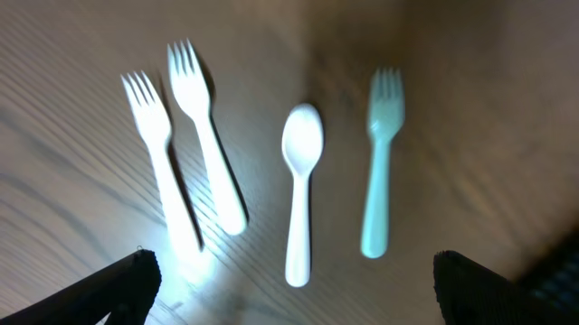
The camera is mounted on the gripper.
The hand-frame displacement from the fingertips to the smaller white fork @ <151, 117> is 11cm to the left, 0cm up and 16cm forward.
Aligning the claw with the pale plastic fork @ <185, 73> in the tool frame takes 8cm to the left and 3cm up.
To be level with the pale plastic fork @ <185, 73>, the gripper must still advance 17cm.
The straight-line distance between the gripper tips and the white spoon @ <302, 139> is 15cm.
